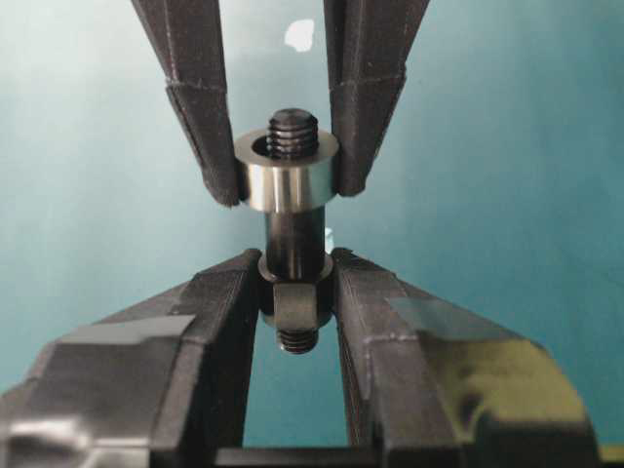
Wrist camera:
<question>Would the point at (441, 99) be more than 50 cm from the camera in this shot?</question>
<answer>No</answer>
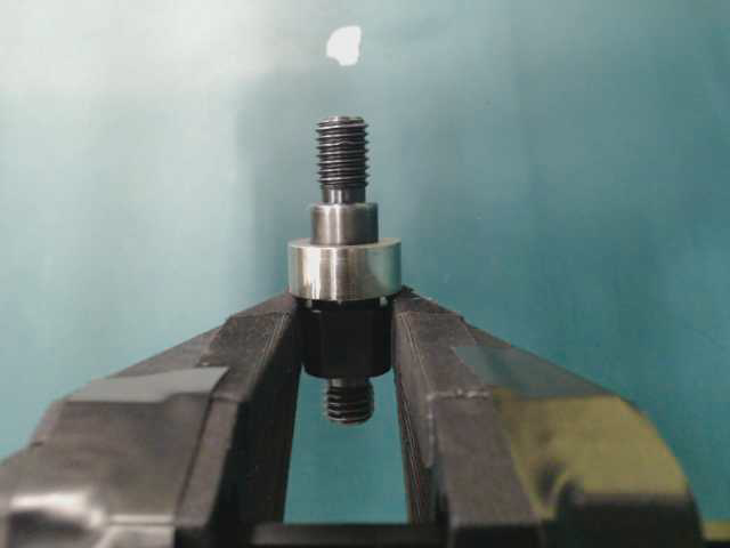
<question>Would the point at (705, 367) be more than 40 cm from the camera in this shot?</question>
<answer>No</answer>
